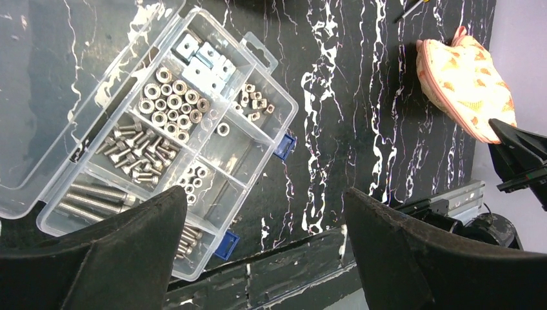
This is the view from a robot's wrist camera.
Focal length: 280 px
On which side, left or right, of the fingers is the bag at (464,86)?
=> right
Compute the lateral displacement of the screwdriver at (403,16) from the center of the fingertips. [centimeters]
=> 20.8 centimeters to the right
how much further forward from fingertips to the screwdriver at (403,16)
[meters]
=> 0.354 meters
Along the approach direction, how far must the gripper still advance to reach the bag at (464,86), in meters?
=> 0.253 meters
